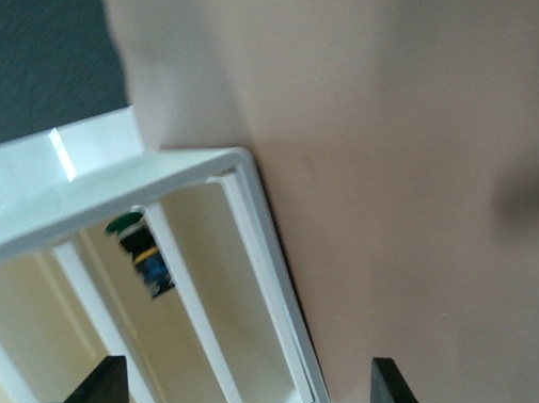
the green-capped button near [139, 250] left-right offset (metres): 0.108 to the left
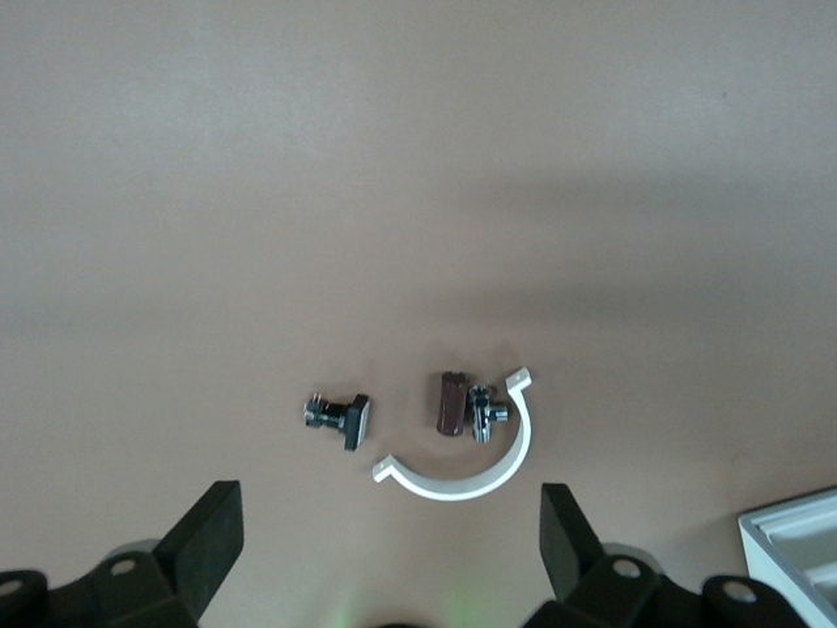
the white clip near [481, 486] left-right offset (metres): 0.074 to the right
